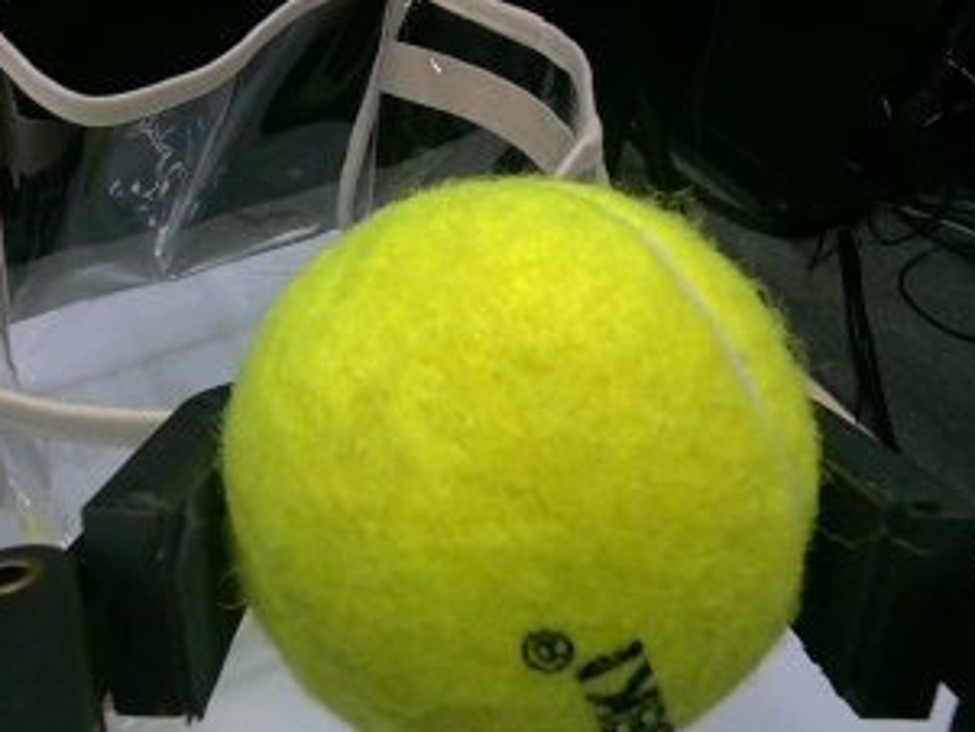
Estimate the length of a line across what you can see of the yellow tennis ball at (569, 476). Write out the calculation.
Physical size ≈ 6.0 cm
Edge pixels: (225, 476), (817, 476)
Size in the image = 817 - 225 = 592 px
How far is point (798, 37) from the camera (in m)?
1.329
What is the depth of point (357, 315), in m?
0.066
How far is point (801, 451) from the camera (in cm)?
6.8
